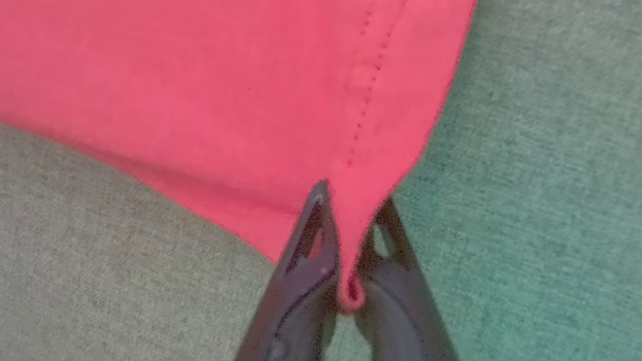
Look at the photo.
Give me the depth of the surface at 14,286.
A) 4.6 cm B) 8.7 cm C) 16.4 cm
C
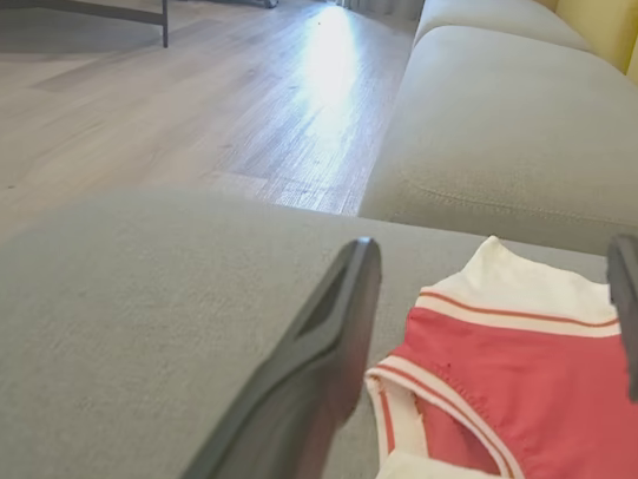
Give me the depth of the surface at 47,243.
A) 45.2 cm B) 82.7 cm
A
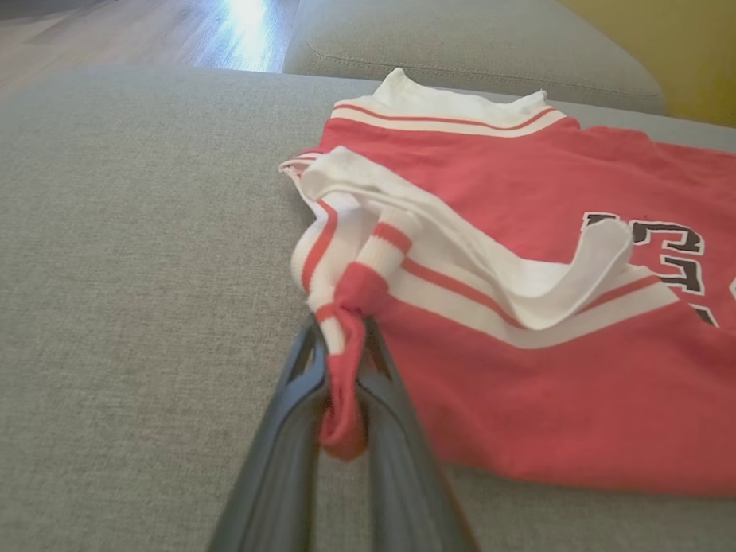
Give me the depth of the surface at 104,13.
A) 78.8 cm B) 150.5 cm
B
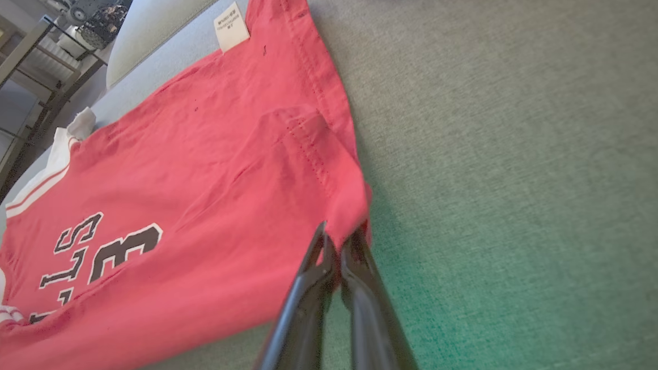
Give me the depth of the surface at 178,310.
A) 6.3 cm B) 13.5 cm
B
